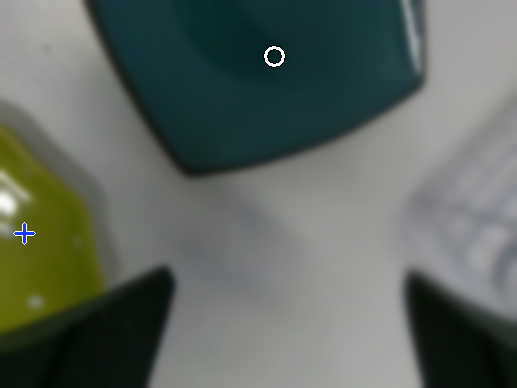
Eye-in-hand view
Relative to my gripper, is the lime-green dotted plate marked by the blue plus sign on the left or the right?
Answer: left
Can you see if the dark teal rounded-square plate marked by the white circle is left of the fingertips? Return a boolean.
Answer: true
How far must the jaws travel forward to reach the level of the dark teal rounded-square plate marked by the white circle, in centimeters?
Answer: 13.4 cm
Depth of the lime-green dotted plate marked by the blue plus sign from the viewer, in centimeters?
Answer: 20.8 cm
